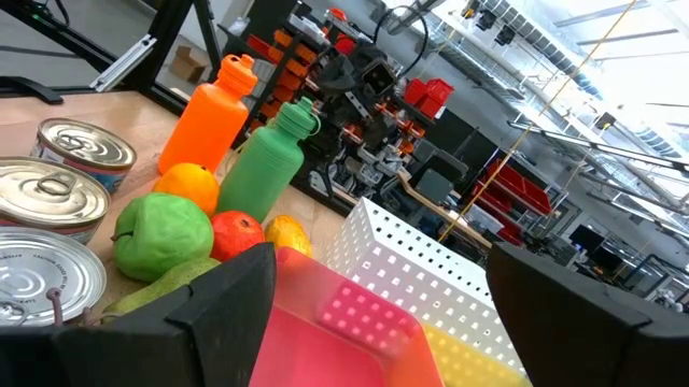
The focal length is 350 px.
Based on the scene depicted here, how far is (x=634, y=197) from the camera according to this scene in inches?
173.55

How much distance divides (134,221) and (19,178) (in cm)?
8.3

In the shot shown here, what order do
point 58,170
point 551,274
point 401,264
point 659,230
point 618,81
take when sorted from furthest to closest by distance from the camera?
point 659,230 > point 618,81 > point 401,264 > point 58,170 > point 551,274

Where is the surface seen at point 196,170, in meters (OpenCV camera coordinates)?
(-0.165, -0.027, 0.383)

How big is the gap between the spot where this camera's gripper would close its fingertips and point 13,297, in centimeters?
21.9

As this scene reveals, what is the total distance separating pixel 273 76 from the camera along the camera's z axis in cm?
263.5

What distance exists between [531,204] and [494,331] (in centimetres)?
487.5

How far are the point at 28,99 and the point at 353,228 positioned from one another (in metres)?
0.45

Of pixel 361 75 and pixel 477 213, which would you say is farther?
pixel 477 213

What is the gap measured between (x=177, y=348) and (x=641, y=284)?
238.73 inches

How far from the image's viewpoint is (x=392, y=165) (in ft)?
7.81

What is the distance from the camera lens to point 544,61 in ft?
14.10

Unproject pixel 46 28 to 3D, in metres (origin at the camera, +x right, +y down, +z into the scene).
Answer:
(-0.561, -0.313, 0.647)

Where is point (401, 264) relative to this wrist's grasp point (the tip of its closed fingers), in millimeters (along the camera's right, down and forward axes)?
(50, 59, 276)

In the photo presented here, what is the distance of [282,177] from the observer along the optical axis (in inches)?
16.16

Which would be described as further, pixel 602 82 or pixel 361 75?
pixel 602 82

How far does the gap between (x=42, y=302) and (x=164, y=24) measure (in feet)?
2.01

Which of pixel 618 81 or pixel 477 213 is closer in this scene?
pixel 477 213

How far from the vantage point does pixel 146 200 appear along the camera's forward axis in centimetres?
29.9

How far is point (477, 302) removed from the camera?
1.332ft

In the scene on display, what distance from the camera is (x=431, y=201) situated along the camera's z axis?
2.41m

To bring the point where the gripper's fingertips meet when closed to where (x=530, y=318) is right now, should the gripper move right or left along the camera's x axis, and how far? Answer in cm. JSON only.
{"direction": "right", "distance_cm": 3.4}

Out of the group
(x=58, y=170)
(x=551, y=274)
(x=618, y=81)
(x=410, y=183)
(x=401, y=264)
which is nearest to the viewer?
(x=551, y=274)

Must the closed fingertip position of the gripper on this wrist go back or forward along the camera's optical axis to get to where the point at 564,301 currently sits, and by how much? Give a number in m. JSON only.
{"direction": "back", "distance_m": 0.038}

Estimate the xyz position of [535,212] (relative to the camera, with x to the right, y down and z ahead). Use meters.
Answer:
(2.578, 0.235, 4.704)

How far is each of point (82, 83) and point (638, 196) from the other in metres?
5.63

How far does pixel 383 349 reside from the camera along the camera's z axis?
0.41 meters
